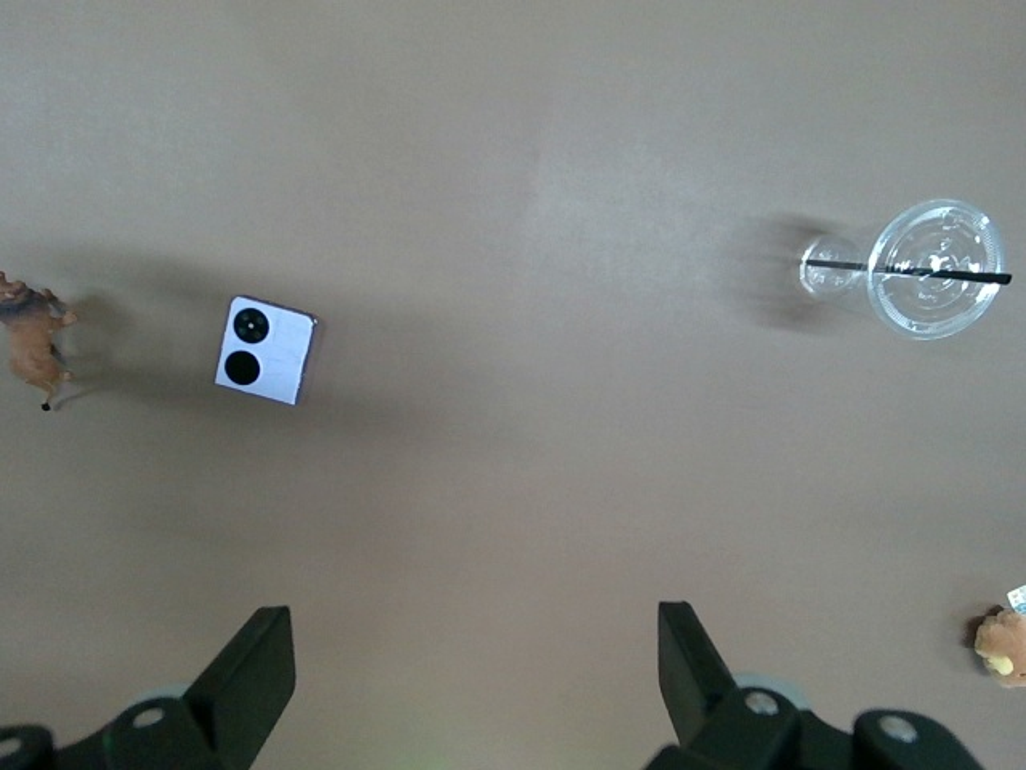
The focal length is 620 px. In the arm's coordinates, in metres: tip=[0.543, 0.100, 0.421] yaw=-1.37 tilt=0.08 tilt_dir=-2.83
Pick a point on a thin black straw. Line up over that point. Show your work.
Thin black straw: at (1002, 279)
Going straight down, the gripper lands at: (496, 363)
Offset right in the image: about 0.327 m
Offset up in the image: about 0.077 m
Image right, in the arm's axes = (cos(yaw), sin(yaw)) = (cos(-1.37), sin(-1.37)) = (0.199, -0.980)
Image up, in the arm's axes = (-sin(yaw), cos(yaw)) = (0.980, 0.199)
Move = offset right * image right + offset up * image up = 0.327 * (0.199, -0.980) + 0.077 * (0.980, 0.199) = (0.141, -0.305) m
Goal = tip + move = (0.543, 0.100) + (0.141, -0.305) = (0.684, -0.205) m
Distance to move = sqrt(0.141^2 + (-0.305)^2) = 0.336 m
Already lined up (within 0.02 m)? 0.336 >= 0.02, so no
